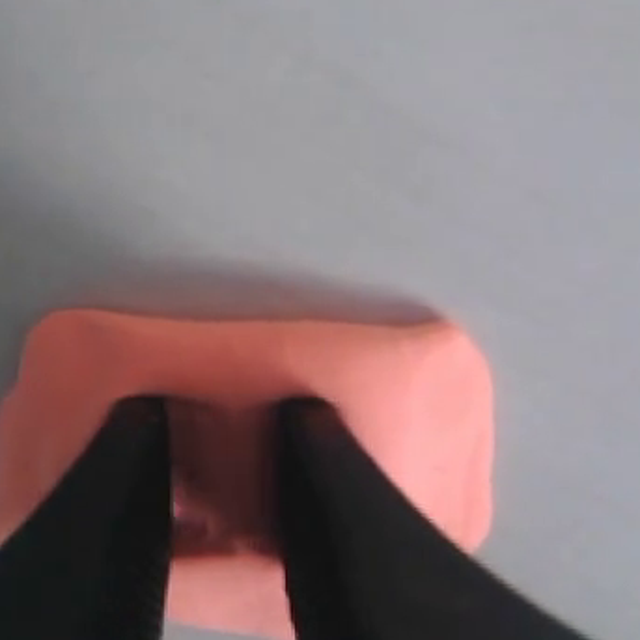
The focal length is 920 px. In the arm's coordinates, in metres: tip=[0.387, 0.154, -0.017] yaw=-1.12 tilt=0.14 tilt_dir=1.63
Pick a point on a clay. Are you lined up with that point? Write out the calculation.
Clay: at (417, 389)
Going straight down, the gripper lands at: (229, 469)
Error right in the picture ~ 0.022 m
Error up in the picture ~ 0.014 m
Picture right, in the arm's axes = (cos(yaw), sin(yaw)) = (cos(-1.12), sin(-1.12)) = (0.436, -0.900)
Picture up, in the arm's axes = (-sin(yaw), cos(yaw)) = (0.900, 0.436)
Move = error right * picture right + error up * picture up = 0.022 * (0.436, -0.900) + 0.014 * (0.900, 0.436) = (0.022, -0.014) m
Goal = tip + move = (0.387, 0.154) + (0.022, -0.014) = (0.409, 0.140) m
Distance to move = sqrt(0.022**2 + (-0.014)**2) = 0.026 m
Lined up (within 0.02 m)? 0.026 >= 0.02, so no
